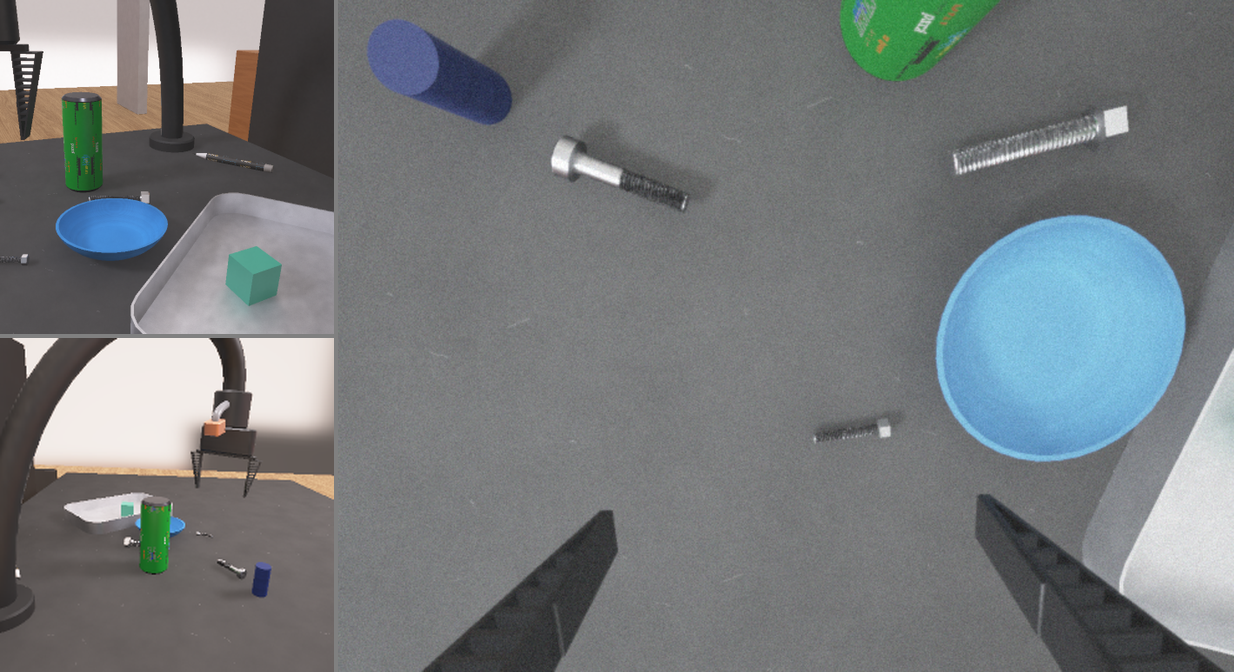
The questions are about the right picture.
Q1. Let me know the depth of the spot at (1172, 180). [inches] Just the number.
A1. 9.5

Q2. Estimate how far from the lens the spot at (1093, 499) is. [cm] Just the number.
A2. 27.8

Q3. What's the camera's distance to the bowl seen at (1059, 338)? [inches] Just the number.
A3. 10.0

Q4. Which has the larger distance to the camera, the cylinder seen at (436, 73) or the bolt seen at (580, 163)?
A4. bolt

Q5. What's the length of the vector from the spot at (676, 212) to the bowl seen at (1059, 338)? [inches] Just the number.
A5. 8.1

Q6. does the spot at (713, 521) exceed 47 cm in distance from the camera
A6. no

